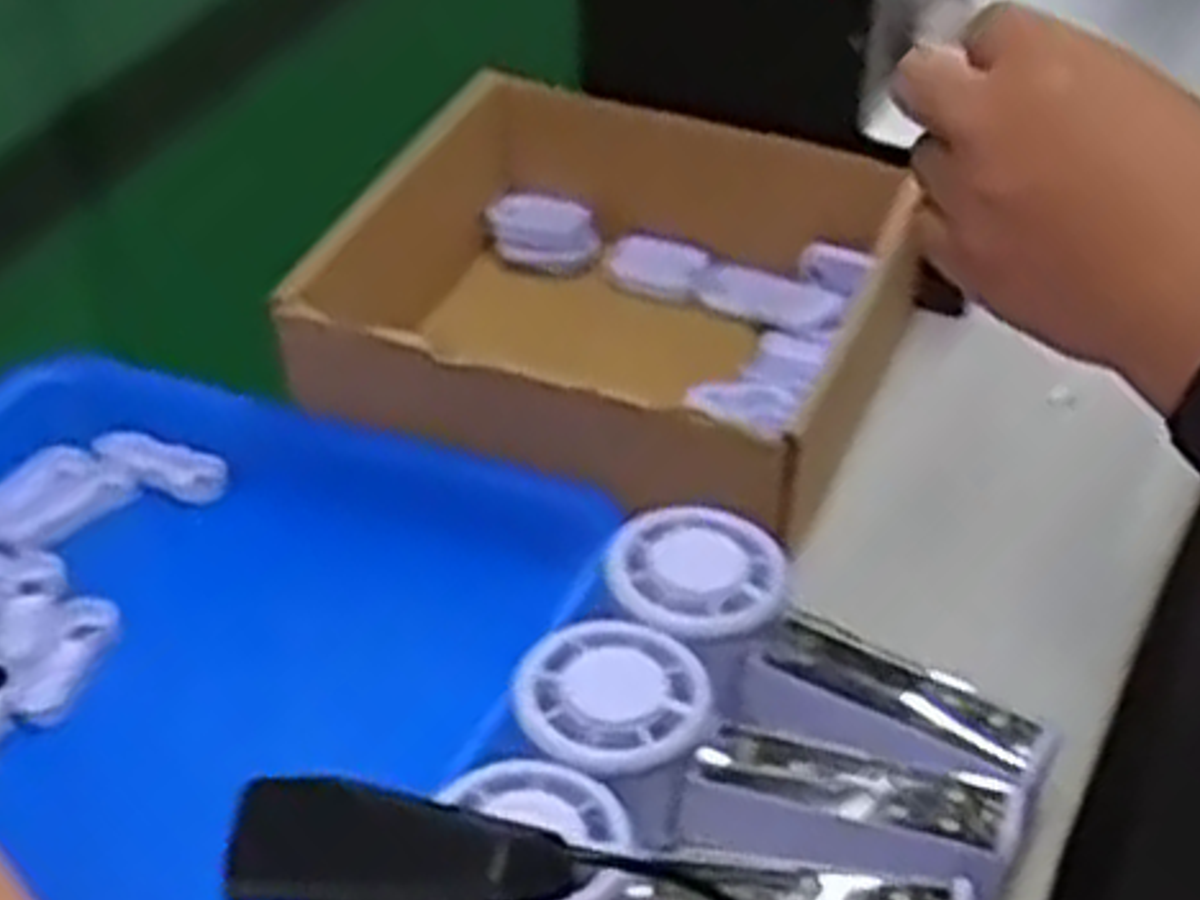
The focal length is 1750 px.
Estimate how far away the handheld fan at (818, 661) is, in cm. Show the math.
Edges: (633, 517), (1025, 792)
True size ≈ 15.4 cm
Size in the image = sqrt((1025 - 633)^2 + (792 - 517)^2) = 479 px
Depth = focal length * true size / size in the image = 1750 * 15.4 / 479 = 56.3 cm
